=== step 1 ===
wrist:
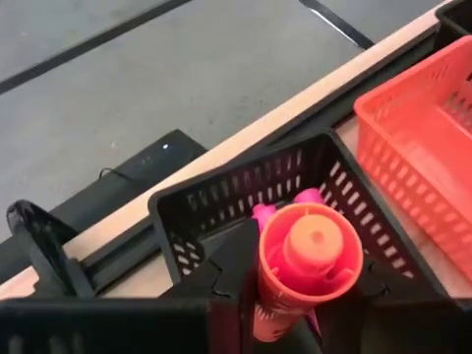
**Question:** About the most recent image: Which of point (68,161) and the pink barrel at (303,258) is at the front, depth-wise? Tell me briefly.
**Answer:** The pink barrel at (303,258) is in front.

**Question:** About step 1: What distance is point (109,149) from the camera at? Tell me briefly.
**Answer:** I'd say 1.3 m.

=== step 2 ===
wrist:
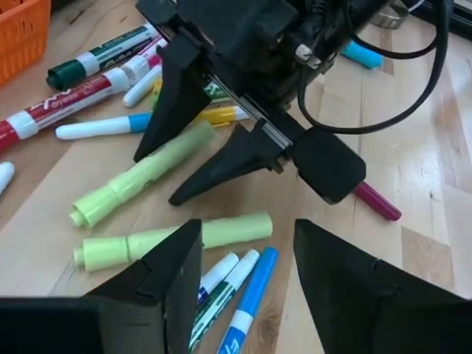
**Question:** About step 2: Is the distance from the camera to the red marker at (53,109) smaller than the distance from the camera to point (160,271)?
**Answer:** no

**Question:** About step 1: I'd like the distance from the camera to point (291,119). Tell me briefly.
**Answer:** That's 0.2 m.

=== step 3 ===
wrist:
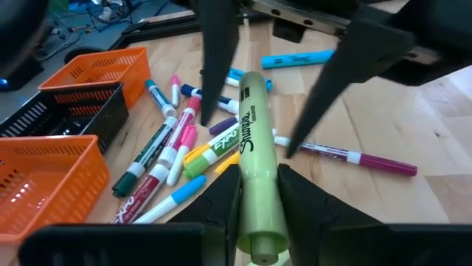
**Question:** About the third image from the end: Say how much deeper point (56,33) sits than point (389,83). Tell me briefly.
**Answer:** About 1.4 m.

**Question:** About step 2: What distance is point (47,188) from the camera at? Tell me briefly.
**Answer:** It's roughly 0.2 m from the lens.

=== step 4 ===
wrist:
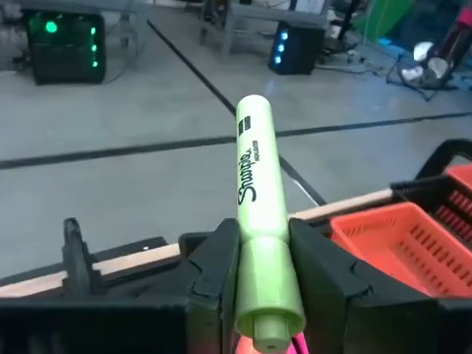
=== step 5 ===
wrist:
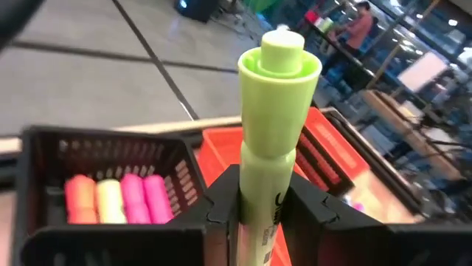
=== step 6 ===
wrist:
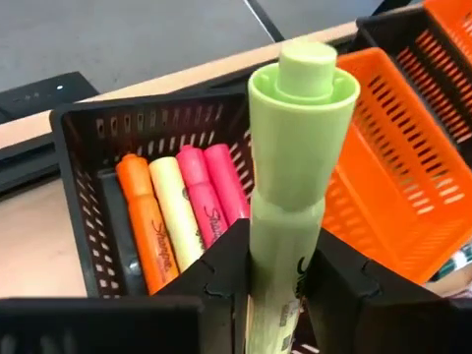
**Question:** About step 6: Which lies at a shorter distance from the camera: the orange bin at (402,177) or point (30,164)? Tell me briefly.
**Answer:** The nearer one is point (30,164).

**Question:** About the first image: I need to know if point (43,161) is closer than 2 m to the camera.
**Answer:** yes

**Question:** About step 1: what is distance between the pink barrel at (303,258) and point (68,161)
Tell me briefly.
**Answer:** Looks like 1.4 m.

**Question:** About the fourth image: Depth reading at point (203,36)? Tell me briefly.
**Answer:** I'd say 3.8 m.

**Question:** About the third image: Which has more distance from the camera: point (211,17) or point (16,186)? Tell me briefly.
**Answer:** It's point (16,186).

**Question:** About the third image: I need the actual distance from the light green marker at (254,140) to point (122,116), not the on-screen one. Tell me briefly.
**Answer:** They're about 0.3 m apart.

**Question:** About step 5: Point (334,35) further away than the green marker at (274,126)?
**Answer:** yes

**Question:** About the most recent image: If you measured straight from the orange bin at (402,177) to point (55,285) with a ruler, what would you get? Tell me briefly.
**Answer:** That's roughly 0.3 m.

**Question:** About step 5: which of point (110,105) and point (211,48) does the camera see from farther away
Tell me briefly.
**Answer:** My answer is point (211,48).

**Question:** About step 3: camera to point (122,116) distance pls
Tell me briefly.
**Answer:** 0.3 m from the camera.

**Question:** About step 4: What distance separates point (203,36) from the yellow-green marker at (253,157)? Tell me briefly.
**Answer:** Roughly 4.1 m in a straight line.

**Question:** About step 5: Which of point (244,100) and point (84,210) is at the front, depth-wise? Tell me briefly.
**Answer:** I'd say point (244,100).

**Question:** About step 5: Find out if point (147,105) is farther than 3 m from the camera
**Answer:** no

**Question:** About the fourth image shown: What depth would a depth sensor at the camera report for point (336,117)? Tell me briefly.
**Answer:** About 2.8 m from the camera.

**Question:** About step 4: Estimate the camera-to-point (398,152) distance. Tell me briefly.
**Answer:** Its depth is about 2.5 m.

